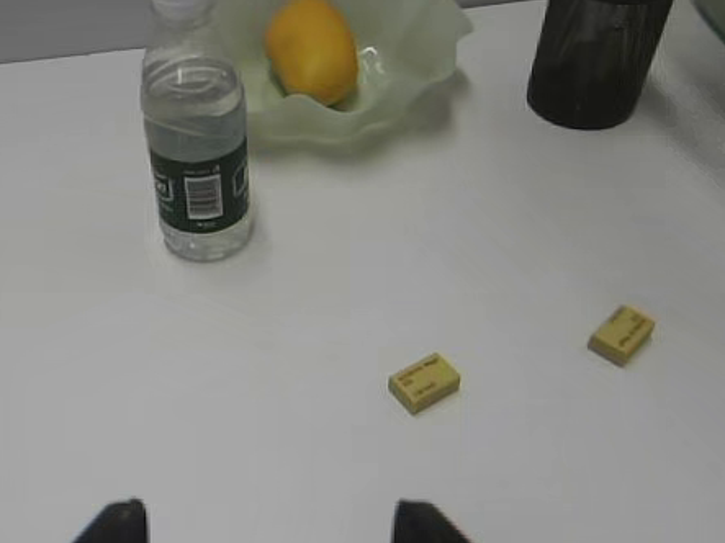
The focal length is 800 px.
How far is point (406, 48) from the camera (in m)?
0.621
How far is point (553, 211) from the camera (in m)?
0.527
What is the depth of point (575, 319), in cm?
46.4
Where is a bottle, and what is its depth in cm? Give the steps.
Location: (192, 95)
Endpoints: (144, 123), (244, 116)
Apparent span = √((244 - 144)² + (123 - 116)²) = 100 px
Real span ≈ 5.6 cm
Distance from the camera = focal length · real span / apparent span = 800 · 5.6 / 100 = 44.8 cm
